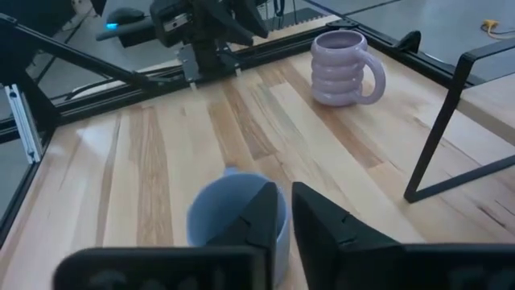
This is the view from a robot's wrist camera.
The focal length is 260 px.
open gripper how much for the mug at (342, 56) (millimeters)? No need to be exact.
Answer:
108 mm
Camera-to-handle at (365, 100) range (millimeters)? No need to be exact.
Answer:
412 mm
